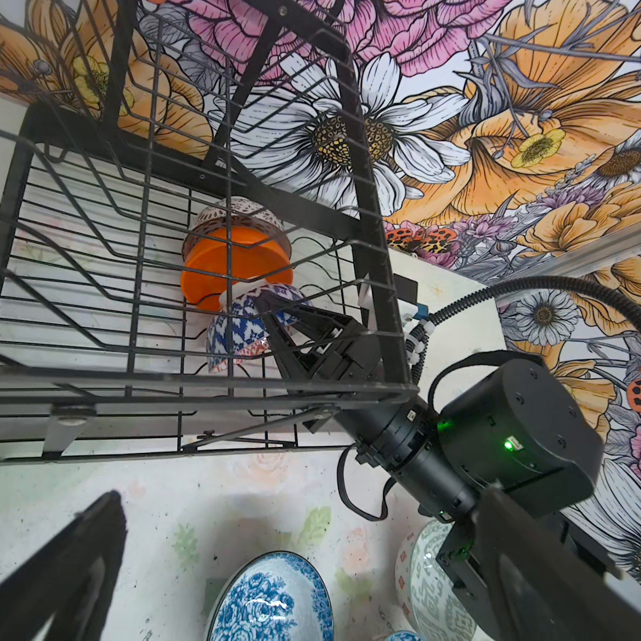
Do the gripper's fingertips sit more than 200mm away from the plain orange bowl at (257,259), measured in a straight line?
Answer: yes
Quick check: is the patterned bowl at (275,602) left or right of the hand in the frame?
Answer: left
To head to the patterned bowl at (275,602), should the plain orange bowl at (257,259) move down or up in the image?
Answer: down
